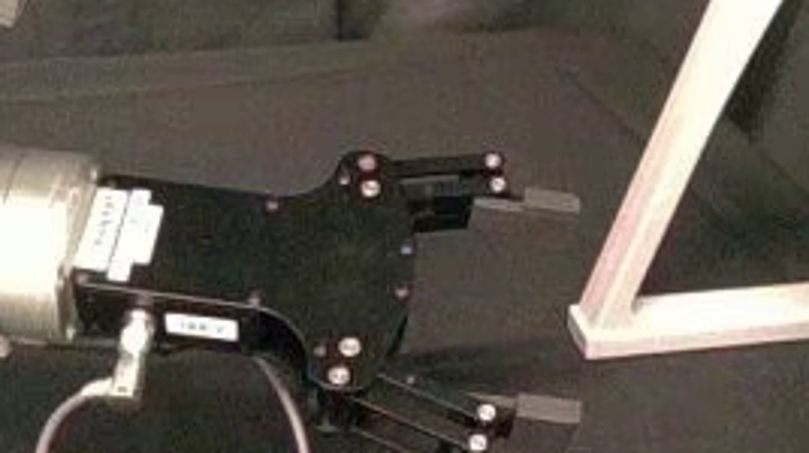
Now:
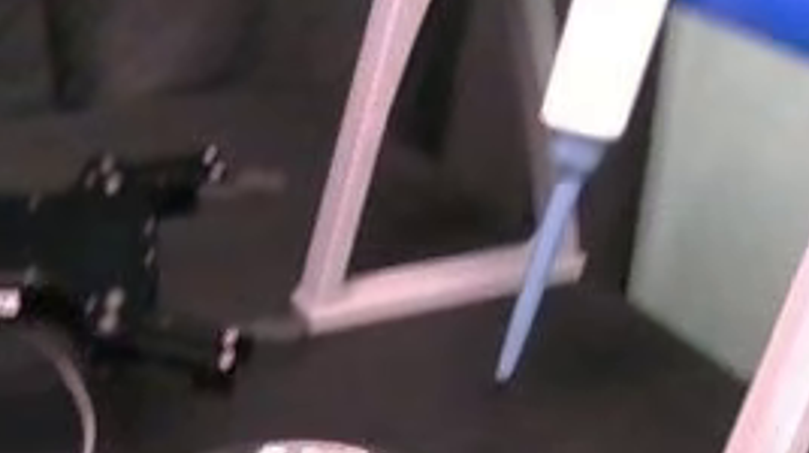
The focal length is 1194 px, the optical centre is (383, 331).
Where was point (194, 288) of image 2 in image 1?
[456, 294]
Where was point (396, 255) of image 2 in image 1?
[703, 269]
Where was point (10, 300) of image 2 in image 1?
[227, 329]
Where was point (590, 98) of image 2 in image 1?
out of view
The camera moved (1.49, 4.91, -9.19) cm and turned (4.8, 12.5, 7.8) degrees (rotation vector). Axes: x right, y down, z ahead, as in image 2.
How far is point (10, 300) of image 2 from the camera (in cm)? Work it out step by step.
In image 1: (227, 329)
Lens distortion: small
Corrected for the turn = (227, 329) rotated by (-4.8, -12.5, -7.8) degrees = (-43, 473)
Shift in y = 473 - 300 = 173 px
Pixels from centre = 473 - 331 = 142 px
Depth = (focal length · move down - pixels from centre · move ahead) / shift = (1194 · 4.91 - 142 · (-9.19)) / 173 = (5862.54 - (-1304.98)) / 173 = 7167.52 / 173 = 41.4 cm
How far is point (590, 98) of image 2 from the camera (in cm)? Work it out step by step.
In image 1: out of view, so can't triangulate
Depth ≈ 39.6 cm
